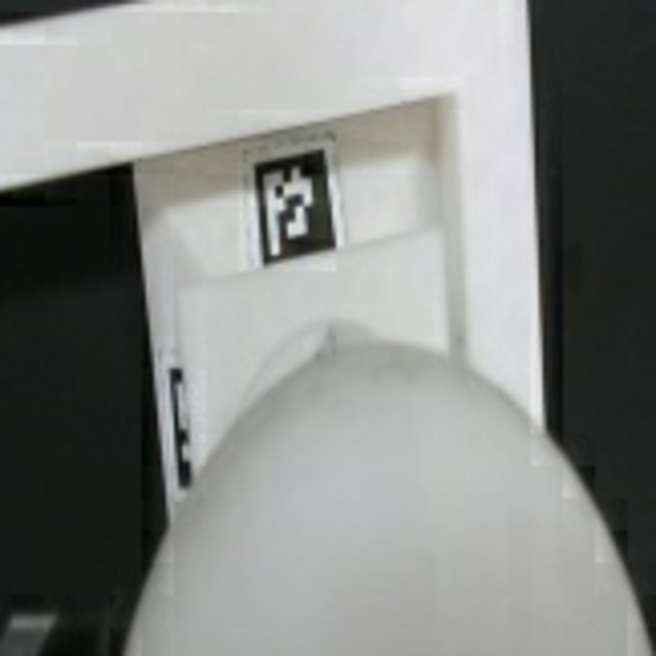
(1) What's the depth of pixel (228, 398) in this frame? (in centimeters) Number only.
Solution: 13.3
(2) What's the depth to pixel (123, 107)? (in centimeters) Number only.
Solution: 15.4
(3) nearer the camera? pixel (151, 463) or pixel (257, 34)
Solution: pixel (257, 34)
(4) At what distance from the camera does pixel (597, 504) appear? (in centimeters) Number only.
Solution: 21.2
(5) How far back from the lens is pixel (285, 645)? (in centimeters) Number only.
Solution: 6.1
